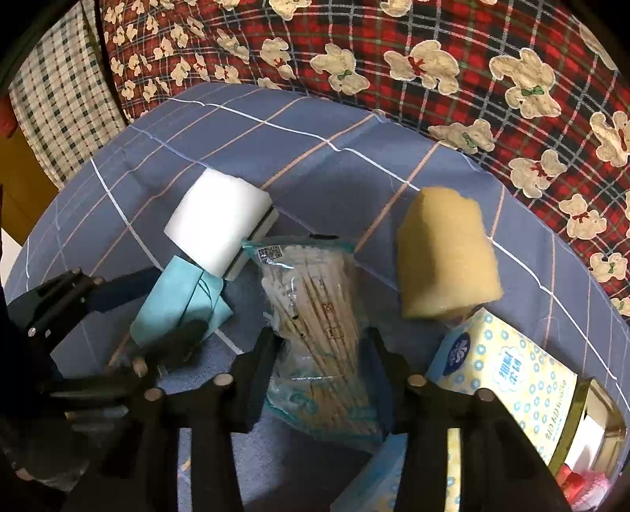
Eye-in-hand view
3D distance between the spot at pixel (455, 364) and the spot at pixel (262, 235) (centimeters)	12
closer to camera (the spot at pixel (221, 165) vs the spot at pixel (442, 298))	spot at pixel (442, 298)
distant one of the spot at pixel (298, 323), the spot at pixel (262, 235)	spot at pixel (262, 235)
